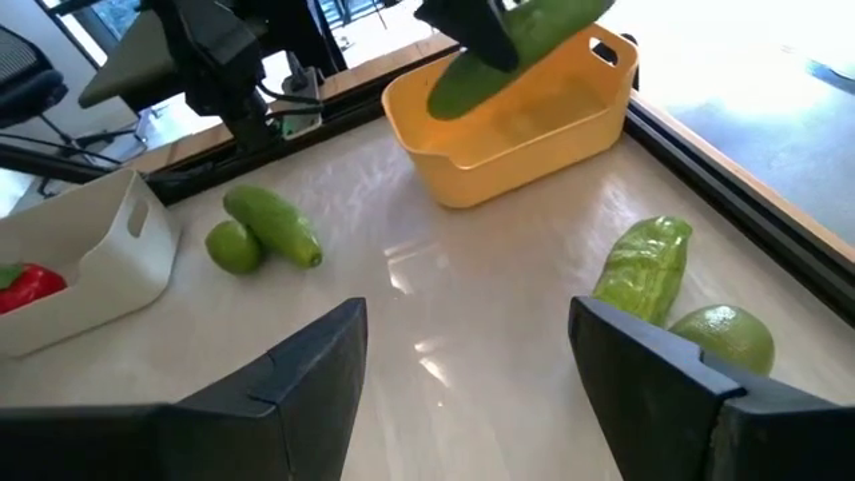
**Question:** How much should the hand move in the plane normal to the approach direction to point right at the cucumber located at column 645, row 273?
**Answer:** It's 11.4cm right and 5.1cm down.

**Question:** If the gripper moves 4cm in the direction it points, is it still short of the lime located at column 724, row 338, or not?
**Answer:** Yes.

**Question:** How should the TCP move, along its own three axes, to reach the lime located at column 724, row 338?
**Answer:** It's 13.7cm right, 6.8cm down and 9.3cm forward in the gripper's frame.

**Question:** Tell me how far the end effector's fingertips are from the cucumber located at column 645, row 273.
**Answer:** 18.5cm away.

